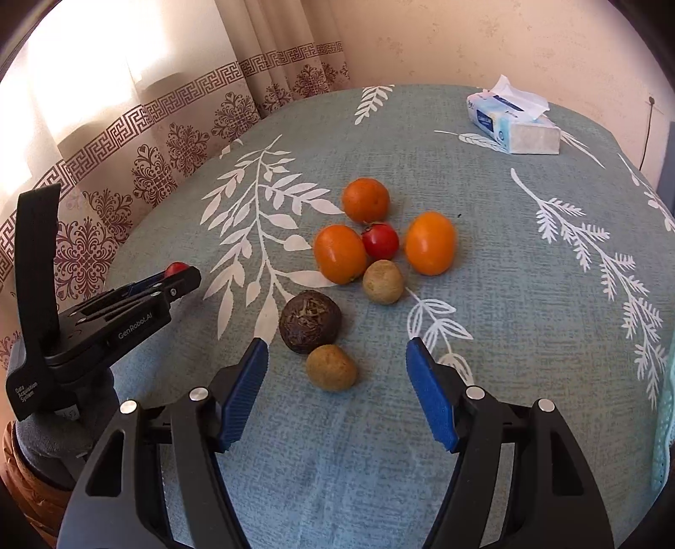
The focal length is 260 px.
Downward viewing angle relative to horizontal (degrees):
51
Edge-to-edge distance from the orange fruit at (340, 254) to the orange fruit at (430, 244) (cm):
2.6
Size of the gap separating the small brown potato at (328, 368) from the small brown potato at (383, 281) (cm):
3.7
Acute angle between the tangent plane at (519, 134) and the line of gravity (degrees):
5
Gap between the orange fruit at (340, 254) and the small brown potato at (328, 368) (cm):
4.8
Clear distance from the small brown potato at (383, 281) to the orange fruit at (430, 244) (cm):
1.2
